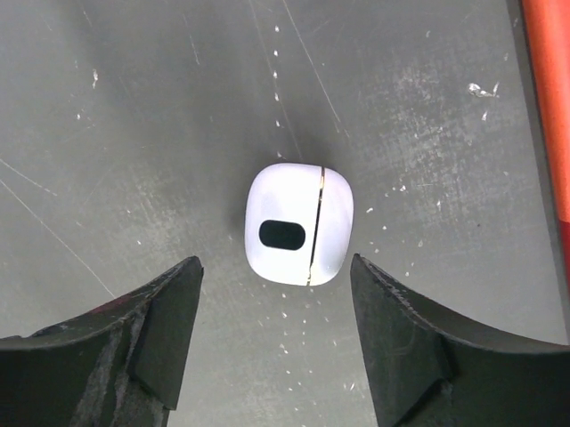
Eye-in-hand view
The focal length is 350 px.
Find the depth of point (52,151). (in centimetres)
16.1 centimetres
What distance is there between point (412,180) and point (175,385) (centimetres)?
12.4 centimetres
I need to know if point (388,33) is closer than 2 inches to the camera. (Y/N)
N
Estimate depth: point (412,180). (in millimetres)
154 millimetres
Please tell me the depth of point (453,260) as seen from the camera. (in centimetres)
16.6 centimetres
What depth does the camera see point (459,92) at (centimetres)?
14.1 centimetres
